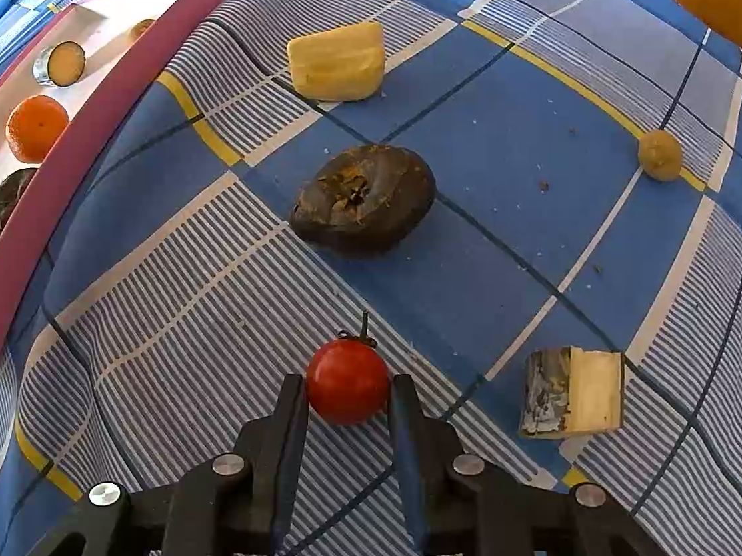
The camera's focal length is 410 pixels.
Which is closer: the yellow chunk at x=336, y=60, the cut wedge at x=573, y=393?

I'd say the cut wedge.

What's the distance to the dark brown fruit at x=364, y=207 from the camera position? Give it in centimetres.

Maybe 12.7 centimetres.

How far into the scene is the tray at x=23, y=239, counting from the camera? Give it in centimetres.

Estimated at 15.4 centimetres.

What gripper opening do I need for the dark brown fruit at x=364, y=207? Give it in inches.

About 1.7 inches, judging by the image.

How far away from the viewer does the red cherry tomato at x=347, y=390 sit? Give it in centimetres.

The camera is 11.3 centimetres from the red cherry tomato at x=347, y=390.

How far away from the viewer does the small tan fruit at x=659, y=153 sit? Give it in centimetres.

It's roughly 14.0 centimetres from the lens.

